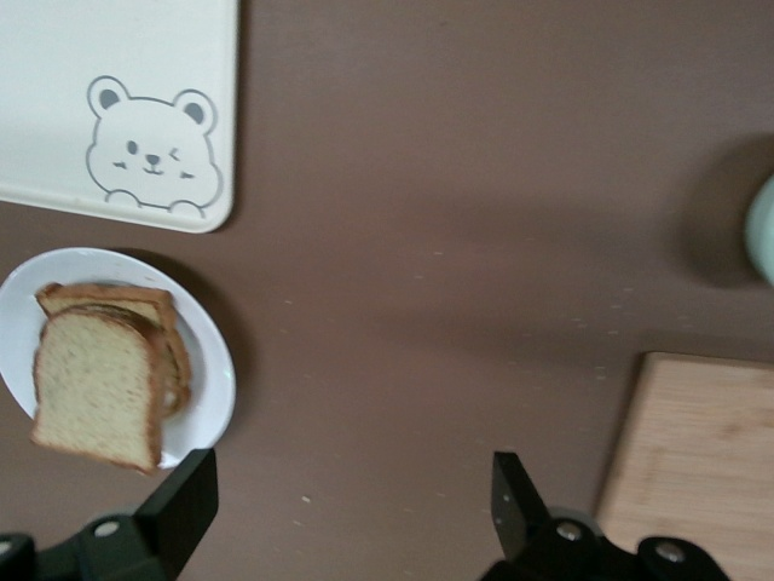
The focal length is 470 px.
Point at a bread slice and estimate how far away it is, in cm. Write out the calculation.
Location: (98, 369)
Endpoints: (35, 385), (162, 392)
Size in the image = sqrt((162 - 35)^2 + (392 - 385)^2) = 127 px
True size ≈ 11.0 cm
Depth = focal length * true size / size in the image = 470 * 11.0 / 127 = 40.7 cm
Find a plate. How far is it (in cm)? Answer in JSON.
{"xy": [200, 424], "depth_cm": 44.7}
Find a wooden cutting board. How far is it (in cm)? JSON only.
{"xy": [692, 475], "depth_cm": 42.7}
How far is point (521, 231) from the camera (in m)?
0.381
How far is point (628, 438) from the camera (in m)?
0.426
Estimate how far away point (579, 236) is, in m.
0.378
